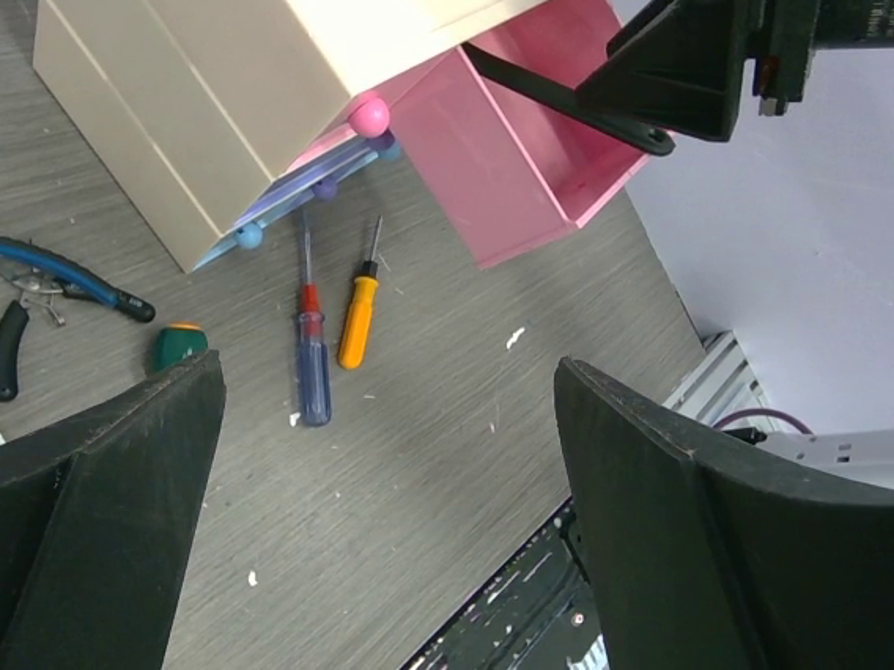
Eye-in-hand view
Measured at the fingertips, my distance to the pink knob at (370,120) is 16.6 centimeters.
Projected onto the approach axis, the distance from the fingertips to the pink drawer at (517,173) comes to 15.6 centimeters.
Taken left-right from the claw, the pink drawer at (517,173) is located 6.0 centimeters to the right.
